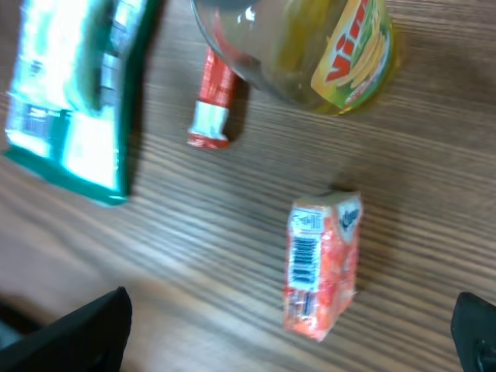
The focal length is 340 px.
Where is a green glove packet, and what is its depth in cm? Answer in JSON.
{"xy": [84, 40], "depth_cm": 23.7}
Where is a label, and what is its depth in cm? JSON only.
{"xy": [352, 67], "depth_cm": 13.1}
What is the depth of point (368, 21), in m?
0.116
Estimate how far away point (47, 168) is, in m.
0.299
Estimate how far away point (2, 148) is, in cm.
34.7
